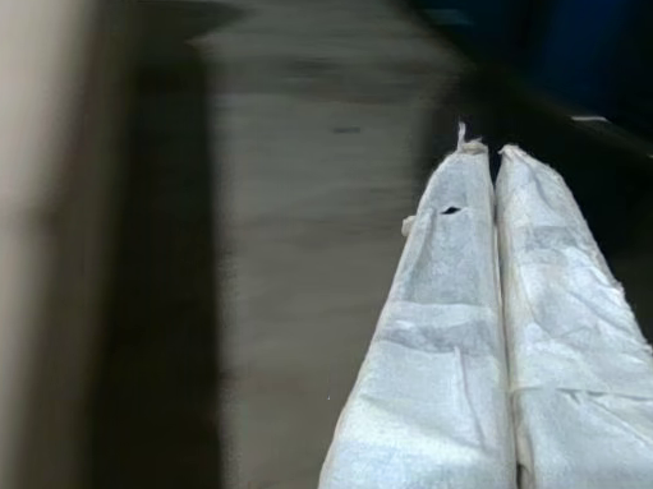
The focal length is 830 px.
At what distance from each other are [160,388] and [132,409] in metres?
0.037

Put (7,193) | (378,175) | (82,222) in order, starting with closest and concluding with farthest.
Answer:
(7,193) → (82,222) → (378,175)

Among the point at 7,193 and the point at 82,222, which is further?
the point at 82,222

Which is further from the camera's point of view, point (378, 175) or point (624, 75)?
point (378, 175)

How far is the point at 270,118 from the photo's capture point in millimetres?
1287

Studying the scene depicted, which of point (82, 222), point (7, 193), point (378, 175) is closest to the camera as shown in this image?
point (7, 193)

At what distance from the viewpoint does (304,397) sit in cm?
91.6

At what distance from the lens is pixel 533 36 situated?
662mm

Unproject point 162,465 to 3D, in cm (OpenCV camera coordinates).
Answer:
(-15.9, 21.9, 84.9)

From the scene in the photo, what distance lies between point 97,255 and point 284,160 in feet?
1.744

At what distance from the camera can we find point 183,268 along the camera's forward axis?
3.420 ft

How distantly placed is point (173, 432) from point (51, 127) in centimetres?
42.7

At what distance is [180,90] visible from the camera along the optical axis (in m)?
1.316

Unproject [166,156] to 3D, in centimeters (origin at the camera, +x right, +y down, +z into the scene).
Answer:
(-22.2, -12.5, 119.6)

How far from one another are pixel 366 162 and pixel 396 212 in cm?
11.9

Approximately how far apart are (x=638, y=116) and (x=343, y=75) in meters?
0.853

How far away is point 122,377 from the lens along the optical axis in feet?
3.018

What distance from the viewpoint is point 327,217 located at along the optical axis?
3.705 ft

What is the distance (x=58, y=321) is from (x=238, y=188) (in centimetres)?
68.0

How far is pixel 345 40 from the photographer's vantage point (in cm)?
147.7

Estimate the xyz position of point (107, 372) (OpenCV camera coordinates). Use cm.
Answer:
(-22.9, 13.6, 91.5)

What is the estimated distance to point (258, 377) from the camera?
932 mm
